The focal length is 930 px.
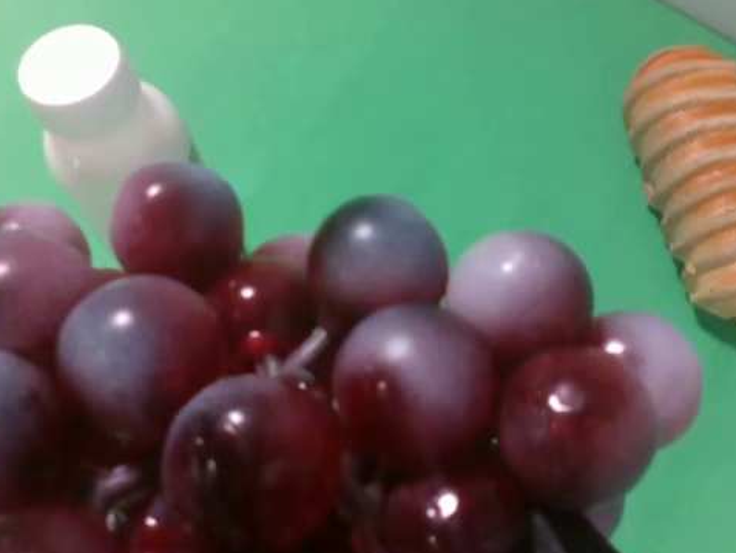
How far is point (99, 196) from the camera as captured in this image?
1.122 ft

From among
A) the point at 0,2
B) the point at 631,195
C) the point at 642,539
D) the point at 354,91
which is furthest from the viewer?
the point at 0,2

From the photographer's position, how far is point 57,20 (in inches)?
20.43

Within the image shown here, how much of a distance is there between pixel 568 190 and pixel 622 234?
1.31 inches

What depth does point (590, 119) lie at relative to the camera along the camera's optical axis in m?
0.46

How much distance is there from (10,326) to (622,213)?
359 millimetres

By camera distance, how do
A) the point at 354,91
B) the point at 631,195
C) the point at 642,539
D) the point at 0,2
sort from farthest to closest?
the point at 0,2 > the point at 354,91 > the point at 631,195 > the point at 642,539

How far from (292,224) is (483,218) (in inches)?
3.59

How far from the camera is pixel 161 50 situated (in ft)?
1.66

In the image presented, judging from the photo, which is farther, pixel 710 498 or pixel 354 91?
pixel 354 91

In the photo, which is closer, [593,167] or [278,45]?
[593,167]

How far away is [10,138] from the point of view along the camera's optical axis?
1.591 feet

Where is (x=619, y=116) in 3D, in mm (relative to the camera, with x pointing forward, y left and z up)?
(460, -123, 78)

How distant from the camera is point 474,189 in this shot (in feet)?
1.47

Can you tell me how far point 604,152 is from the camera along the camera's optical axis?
45.1cm

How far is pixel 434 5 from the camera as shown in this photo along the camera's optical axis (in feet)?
1.66

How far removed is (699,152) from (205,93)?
24.6 cm

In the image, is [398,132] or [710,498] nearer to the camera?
[710,498]

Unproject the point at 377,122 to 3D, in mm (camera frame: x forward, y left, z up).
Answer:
(471, -5, 77)

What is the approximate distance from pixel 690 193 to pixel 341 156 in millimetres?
165

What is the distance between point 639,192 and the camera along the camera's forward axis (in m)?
0.44

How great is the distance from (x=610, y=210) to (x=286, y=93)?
175 mm

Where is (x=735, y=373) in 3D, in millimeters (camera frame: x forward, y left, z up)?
(393, -155, -41)
